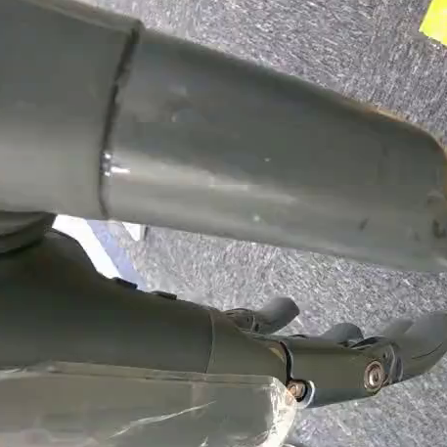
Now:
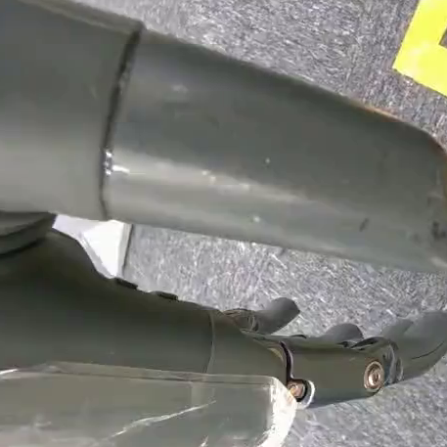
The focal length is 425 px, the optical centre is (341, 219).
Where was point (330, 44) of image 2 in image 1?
[355, 6]
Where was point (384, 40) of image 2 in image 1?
[412, 1]
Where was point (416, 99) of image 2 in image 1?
[442, 63]
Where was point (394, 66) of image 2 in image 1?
[421, 28]
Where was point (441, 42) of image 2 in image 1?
out of view
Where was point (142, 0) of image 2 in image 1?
out of view
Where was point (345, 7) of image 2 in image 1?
out of view
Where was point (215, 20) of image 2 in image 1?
out of view
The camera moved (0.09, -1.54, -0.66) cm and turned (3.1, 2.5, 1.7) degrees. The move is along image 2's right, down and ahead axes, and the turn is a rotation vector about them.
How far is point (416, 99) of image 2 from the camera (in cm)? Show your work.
In image 1: (442, 63)
Lens distortion: small
Corrected for the turn = (442, 63) rotated by (-3.1, -2.5, -1.7) degrees = (417, 87)
Disparity in y = 87 - 99 = -12 px
Pixels from centre = 87 - 219 = -132 px
Depth = (focal length * move down - pixels from centre * move ahead) / disparity = (425 * (-1.54) - (-132) * (-0.66)) / (-12) = (-654.5 - 87.12) / (-12) = -741.62 / (-12) = 61.8 cm
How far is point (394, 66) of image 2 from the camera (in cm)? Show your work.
In image 1: (421, 28)
Lens distortion: small
Corrected for the turn = (421, 28) rotated by (-3.1, -2.5, -1.7) degrees = (395, 54)
Disparity in y = 54 - 66 = -12 px
Pixels from centre = 54 - 219 = -165 px
Depth = (focal length * move down - pixels from centre * move ahead) / disparity = (425 * (-1.54) - (-165) * (-0.66)) / (-12) = (-654.5 - 108.9) / (-12) = -763.4 / (-12) = 63.6 cm
